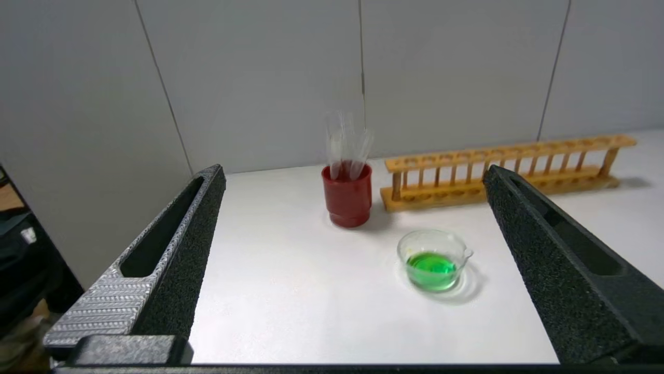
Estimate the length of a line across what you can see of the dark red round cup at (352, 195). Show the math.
Physical size ~ 7.3 cm
Endpoints: (325, 197), (371, 195)
Apparent size = sqrt((371 - 325)**2 + (197 - 195)**2) = 46 px
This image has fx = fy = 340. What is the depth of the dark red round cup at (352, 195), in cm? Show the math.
Depth = focal length * physical size / apparent size = 340 * 7.3 / 46 = 54.0 cm
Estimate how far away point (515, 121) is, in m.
0.734
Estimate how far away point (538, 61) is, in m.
0.667
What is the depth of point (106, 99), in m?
0.691
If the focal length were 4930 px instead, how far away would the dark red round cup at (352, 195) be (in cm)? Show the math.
Depth = focal length * physical size / apparent size = 4930 * 7.3 / 46 = 782.4 cm
